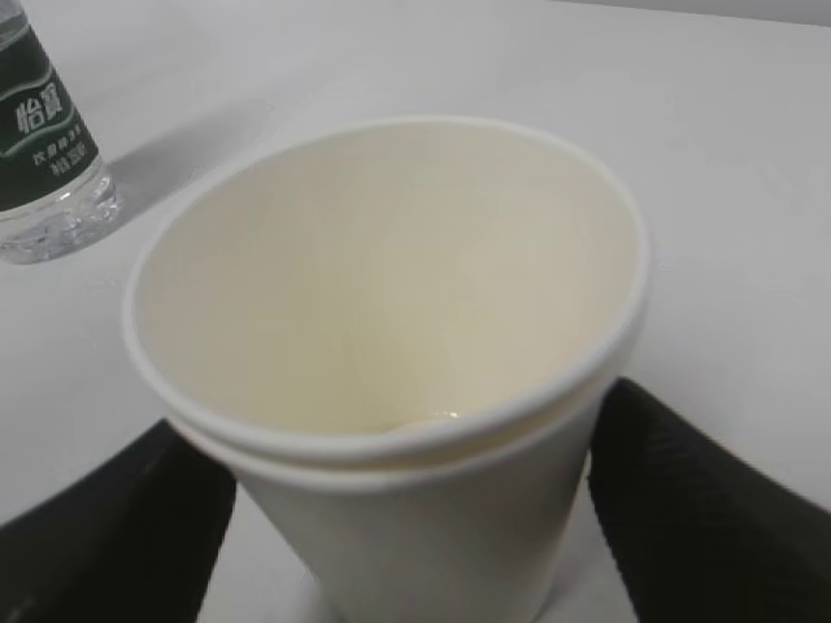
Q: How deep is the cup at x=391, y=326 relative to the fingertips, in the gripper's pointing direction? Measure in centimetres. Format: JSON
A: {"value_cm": 2.4}
